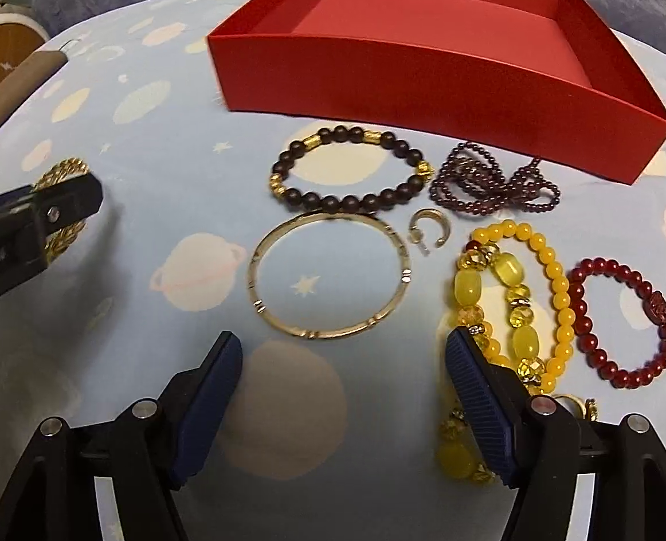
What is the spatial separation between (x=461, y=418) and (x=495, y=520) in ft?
0.137

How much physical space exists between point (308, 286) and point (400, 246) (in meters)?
0.039

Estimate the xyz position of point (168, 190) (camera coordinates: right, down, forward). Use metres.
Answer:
(-0.083, -0.039, 0.163)

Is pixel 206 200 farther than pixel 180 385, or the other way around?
pixel 206 200

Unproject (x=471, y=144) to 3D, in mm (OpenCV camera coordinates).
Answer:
(65, -58, 150)

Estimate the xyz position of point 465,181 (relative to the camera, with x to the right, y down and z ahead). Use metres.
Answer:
(0.060, -0.040, 0.150)

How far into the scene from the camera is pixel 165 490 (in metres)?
0.055

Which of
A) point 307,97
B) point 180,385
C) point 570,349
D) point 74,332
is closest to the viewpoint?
point 180,385

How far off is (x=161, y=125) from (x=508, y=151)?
0.201m

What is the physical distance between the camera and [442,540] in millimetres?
89

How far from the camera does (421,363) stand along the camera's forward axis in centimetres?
11.8

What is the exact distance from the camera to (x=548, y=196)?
145 millimetres

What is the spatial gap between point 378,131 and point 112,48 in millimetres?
332

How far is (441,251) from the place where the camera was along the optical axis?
137mm

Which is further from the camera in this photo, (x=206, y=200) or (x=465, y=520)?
(x=206, y=200)

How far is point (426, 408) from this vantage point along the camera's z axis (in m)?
0.111

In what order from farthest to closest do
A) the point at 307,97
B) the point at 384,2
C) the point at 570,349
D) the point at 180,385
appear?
1. the point at 384,2
2. the point at 307,97
3. the point at 570,349
4. the point at 180,385

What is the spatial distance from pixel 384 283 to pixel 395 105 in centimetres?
8.8

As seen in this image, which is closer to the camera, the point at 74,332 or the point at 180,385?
the point at 180,385

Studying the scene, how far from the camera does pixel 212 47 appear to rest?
5.74 inches

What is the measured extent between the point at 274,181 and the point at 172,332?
3.07 inches

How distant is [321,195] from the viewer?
15.2cm

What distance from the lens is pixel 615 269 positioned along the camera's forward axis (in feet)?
0.405
